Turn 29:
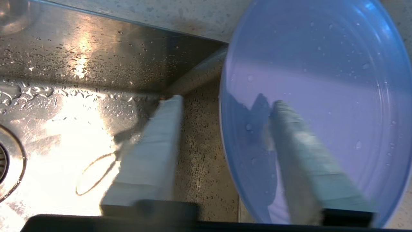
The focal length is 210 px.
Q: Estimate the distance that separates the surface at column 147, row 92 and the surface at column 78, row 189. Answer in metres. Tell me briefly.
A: Just about 0.19 m.
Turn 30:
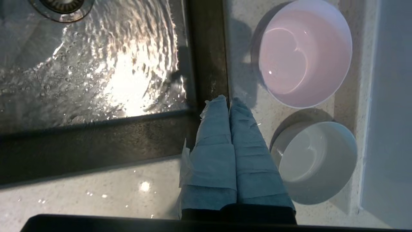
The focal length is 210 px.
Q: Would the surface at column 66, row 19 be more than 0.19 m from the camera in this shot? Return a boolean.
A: true
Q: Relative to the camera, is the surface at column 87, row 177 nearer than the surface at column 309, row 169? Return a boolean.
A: true
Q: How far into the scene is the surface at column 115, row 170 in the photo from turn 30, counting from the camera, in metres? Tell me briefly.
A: It's 0.28 m away.
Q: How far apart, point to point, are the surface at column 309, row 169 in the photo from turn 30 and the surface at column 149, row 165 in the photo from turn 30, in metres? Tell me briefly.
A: Straight line: 0.25 m.
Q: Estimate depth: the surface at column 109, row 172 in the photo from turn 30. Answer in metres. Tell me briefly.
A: That's 0.27 m.
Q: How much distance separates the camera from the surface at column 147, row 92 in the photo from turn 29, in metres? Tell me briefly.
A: 0.36 m, roughly.
